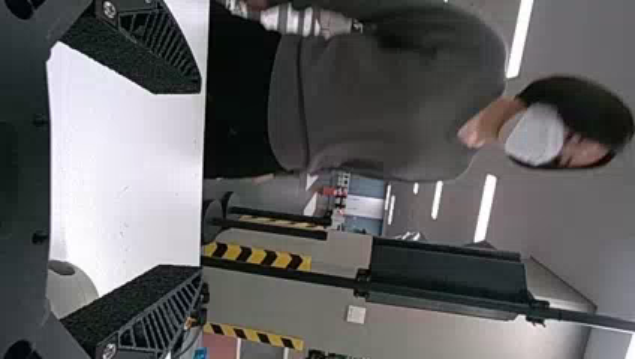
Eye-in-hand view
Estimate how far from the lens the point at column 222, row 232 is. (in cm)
~257.6 cm
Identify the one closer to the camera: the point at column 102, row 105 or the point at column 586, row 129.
the point at column 102, row 105
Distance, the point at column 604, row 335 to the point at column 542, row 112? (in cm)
~218.3 cm
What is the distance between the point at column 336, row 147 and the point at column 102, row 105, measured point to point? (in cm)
~48.8 cm
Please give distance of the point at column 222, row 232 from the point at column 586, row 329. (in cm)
~265.2 cm
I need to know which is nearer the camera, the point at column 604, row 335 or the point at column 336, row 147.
the point at column 336, row 147
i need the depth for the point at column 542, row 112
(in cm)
~68.7 cm
